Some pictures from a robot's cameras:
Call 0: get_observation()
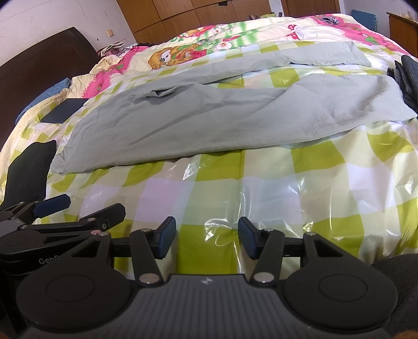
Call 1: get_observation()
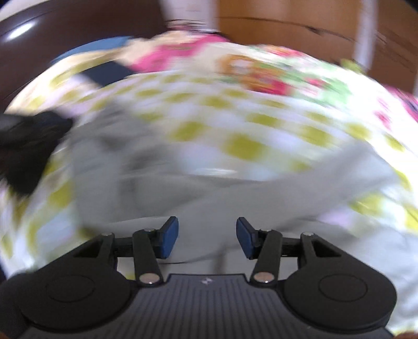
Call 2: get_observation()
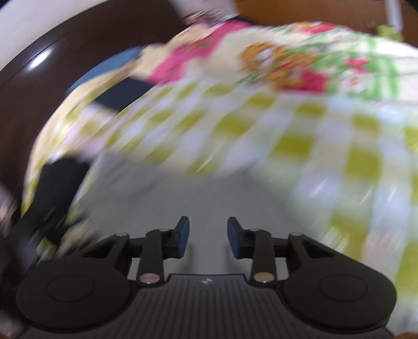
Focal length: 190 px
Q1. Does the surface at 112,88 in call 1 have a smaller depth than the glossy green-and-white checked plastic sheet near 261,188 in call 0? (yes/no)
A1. No.

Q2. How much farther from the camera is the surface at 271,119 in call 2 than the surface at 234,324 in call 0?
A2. 28.0 cm.

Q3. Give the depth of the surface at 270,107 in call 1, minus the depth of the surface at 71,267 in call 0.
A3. 37.3 cm.

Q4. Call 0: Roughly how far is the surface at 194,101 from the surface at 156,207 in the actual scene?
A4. About 21.3 cm.

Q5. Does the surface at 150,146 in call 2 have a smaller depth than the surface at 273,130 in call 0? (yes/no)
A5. No.

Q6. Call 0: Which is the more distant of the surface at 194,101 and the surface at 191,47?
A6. The surface at 191,47.

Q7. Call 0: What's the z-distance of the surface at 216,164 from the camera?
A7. About 22.2 cm.

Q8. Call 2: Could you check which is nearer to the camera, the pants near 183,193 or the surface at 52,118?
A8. The pants near 183,193.

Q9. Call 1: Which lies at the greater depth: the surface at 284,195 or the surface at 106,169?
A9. The surface at 106,169.

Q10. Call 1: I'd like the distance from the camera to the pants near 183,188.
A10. About 25.6 cm.

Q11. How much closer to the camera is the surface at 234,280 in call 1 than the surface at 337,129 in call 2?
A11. 19.4 cm.

